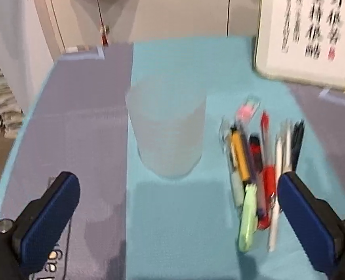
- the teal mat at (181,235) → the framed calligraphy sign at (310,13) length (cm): 37.0
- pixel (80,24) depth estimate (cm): 62.4
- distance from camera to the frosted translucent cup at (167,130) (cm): 20.5
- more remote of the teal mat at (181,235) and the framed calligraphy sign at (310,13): framed calligraphy sign
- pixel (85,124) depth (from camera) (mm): 330
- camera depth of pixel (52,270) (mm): 200
